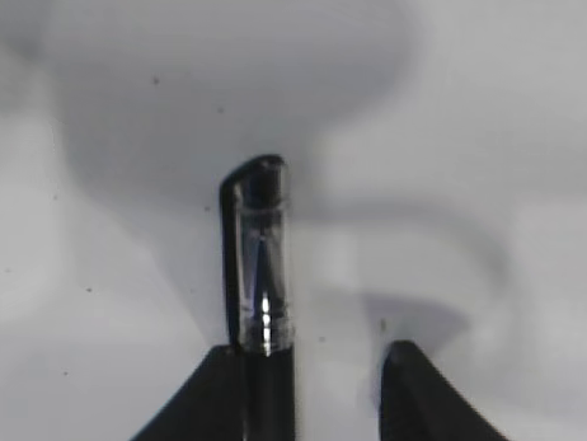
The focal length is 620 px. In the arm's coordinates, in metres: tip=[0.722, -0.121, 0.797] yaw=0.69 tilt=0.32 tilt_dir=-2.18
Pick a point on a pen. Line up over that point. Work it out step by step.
Pen: pixel (261, 333)
Spot straight below the gripper: (309, 361)
Gap right in the image ≈ -0.007 m
Gap up in the image ≈ 0.011 m
Image right, in the arm's axes = (cos(yaw), sin(yaw)) = (cos(0.69), sin(0.69)) = (0.771, 0.637)
Image up, in the arm's axes = (-sin(yaw), cos(yaw)) = (-0.637, 0.771)
Move = gap right × image right + gap up × image up = -0.007 × (0.771, 0.637) + 0.011 × (-0.637, 0.771) = (-0.012, 0.004) m
Goal = tip + move = (0.722, -0.121) + (-0.012, 0.004) = (0.710, -0.117) m
Distance to move = √((-0.012)² + 0.004²) = 0.013 m
Lined up before the move (within 0.02 m)? 0.013 < 0.02, so yes
